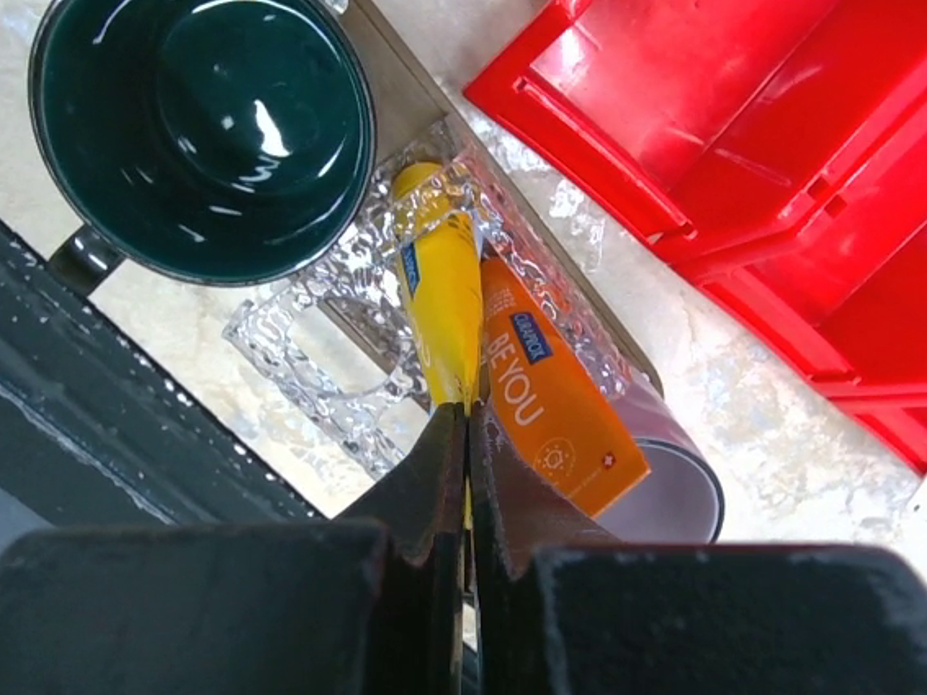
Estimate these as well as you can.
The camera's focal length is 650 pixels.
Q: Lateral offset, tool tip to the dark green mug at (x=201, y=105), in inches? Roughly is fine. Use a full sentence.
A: The horizontal offset in the image from the tool tip to the dark green mug at (x=201, y=105) is 4 inches to the left.
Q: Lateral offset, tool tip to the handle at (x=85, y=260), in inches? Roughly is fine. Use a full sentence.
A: The horizontal offset in the image from the tool tip to the handle at (x=85, y=260) is 5 inches to the left.
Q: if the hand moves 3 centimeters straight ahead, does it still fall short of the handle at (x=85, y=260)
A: yep
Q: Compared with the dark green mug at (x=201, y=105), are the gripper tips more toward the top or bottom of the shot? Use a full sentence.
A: The gripper tips are closer to the bottom edge than the dark green mug at (x=201, y=105).
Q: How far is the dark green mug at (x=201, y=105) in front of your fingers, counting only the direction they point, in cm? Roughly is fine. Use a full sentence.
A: Projected onto the approach axis, the distance from the fingertips to the dark green mug at (x=201, y=105) comes to 14 centimeters.
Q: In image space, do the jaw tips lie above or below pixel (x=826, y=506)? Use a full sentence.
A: In the image, the jaw tips are above pixel (x=826, y=506).
